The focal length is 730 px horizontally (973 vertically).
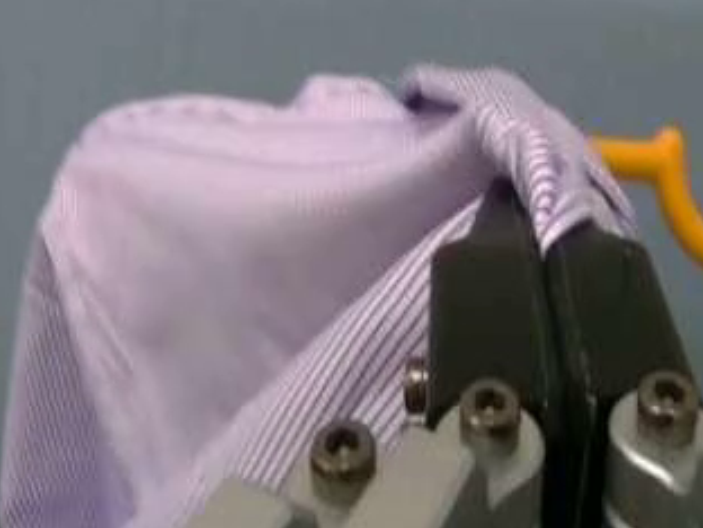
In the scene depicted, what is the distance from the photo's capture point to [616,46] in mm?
524

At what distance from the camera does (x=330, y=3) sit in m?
0.518

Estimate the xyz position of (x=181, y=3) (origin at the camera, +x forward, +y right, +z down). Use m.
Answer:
(0.519, -0.115, -0.135)

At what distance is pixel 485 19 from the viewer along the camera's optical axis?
52.0cm

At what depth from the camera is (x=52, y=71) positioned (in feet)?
1.760

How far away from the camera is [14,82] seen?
54.0cm

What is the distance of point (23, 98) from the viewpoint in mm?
544

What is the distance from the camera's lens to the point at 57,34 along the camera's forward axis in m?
0.528

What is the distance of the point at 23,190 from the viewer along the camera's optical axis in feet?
1.860

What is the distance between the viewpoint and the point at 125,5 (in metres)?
0.520

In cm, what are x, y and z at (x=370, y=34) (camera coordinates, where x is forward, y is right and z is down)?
(52.4, 1.5, -12.3)
